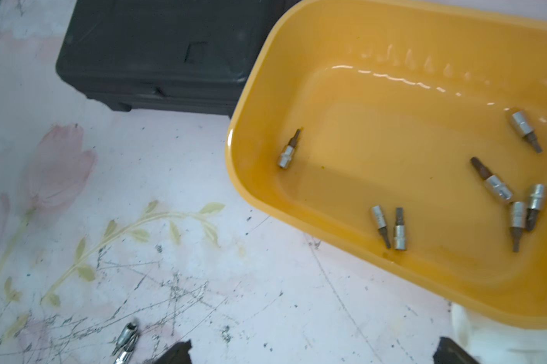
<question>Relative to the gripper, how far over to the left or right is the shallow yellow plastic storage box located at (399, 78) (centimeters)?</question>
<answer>7.7 to the right</answer>
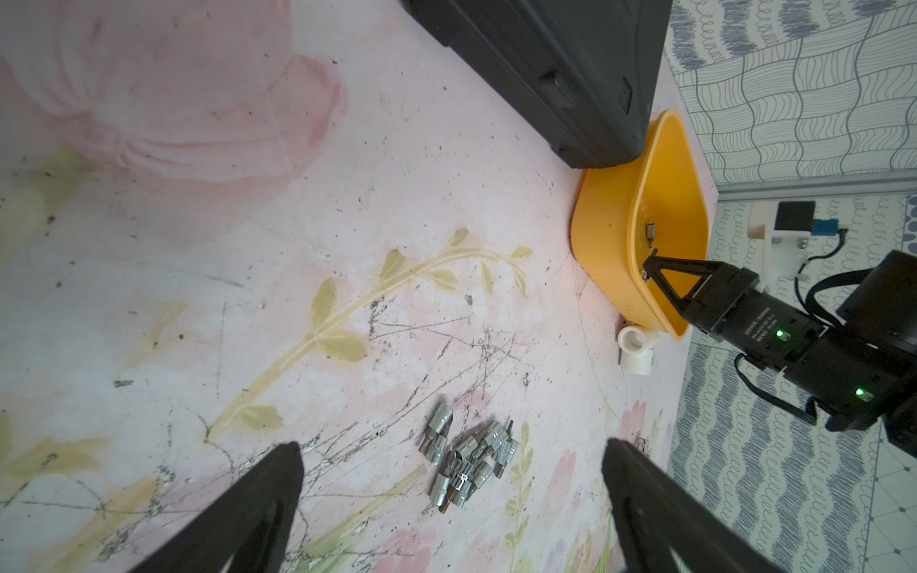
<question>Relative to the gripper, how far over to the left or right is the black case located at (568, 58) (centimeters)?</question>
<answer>6.8 to the right</answer>
